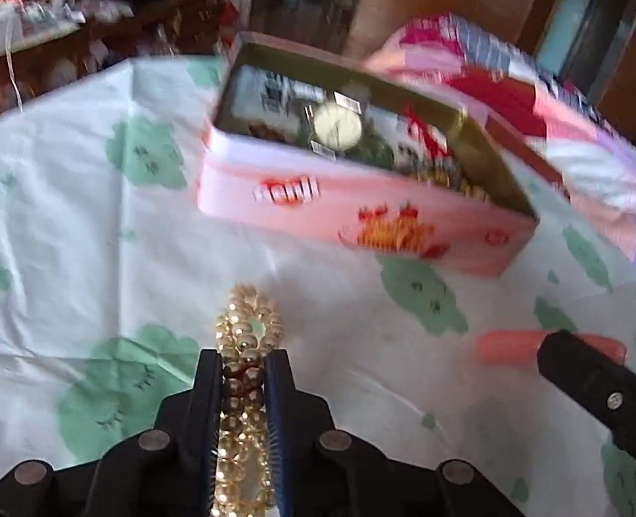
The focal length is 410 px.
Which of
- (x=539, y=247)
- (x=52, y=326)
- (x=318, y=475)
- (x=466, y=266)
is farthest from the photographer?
(x=539, y=247)

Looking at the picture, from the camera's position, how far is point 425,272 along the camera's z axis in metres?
0.221

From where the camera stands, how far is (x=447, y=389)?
0.171 meters

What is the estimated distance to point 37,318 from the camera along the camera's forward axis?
122mm

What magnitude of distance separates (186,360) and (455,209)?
0.148m

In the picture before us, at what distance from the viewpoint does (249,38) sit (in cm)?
26.0

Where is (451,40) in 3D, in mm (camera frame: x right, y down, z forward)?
(473, -706, 1148)

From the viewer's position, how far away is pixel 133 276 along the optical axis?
0.506ft

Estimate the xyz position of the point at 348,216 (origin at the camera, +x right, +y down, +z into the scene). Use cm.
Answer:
(1.5, -2.1, 19.9)

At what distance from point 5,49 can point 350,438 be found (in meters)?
1.071

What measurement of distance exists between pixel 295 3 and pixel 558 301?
161.68 inches

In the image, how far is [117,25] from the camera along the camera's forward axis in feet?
3.519

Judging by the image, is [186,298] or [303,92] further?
[303,92]

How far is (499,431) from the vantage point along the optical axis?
0.537 ft

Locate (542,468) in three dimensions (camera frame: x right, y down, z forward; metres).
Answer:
(0.115, 0.099, 0.155)

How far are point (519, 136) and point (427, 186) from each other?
488mm

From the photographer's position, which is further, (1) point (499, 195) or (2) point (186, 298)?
(1) point (499, 195)

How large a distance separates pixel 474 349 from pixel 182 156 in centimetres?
19.1

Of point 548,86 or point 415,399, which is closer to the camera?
point 415,399

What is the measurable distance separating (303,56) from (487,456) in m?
0.281

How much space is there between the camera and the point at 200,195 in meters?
0.191

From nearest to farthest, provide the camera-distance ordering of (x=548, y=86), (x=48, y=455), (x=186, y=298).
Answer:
(x=48, y=455), (x=186, y=298), (x=548, y=86)

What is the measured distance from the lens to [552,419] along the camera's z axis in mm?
178
